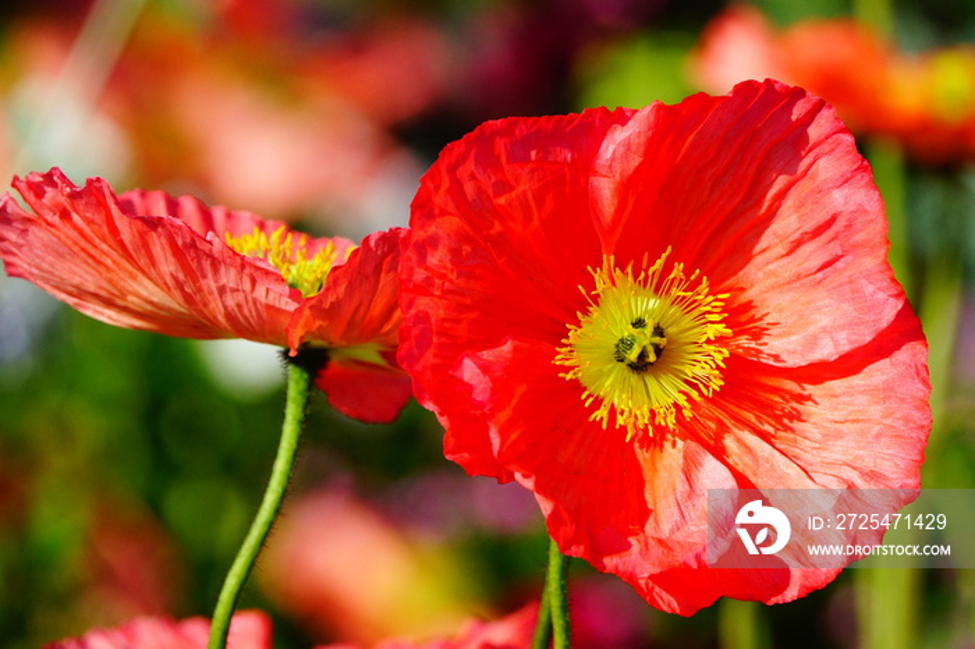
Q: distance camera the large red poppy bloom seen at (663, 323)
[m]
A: 0.278
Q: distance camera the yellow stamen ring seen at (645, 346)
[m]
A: 0.276
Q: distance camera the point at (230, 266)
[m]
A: 0.248
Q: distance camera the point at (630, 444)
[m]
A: 0.263
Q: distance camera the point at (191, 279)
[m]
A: 0.253
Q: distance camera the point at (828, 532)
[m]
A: 0.253
